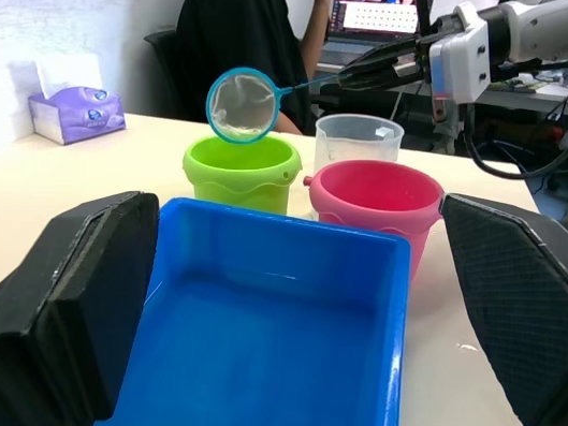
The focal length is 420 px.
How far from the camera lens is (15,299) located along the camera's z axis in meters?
0.06

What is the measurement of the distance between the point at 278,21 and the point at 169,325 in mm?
921

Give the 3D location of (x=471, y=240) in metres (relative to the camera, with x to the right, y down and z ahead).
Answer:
(0.038, 0.006, 0.086)

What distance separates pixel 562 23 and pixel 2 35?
0.74 m

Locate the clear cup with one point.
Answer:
(358, 141)

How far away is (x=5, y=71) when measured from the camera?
2.166 ft

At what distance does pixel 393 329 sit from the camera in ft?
0.75

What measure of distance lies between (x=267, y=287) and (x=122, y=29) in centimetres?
77.6

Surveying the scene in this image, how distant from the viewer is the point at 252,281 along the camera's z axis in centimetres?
34.4

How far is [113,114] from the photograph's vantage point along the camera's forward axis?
718 mm

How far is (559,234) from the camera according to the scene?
70mm

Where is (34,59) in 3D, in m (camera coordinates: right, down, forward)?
(-0.422, -0.260, 0.705)

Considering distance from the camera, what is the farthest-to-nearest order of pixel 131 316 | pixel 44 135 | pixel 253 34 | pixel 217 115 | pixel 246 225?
1. pixel 253 34
2. pixel 44 135
3. pixel 217 115
4. pixel 246 225
5. pixel 131 316

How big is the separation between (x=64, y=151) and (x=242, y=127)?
38.1 cm

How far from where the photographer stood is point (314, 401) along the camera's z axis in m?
0.25

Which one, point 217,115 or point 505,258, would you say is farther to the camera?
point 217,115

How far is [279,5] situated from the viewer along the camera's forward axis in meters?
1.04

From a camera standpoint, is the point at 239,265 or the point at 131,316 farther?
the point at 239,265
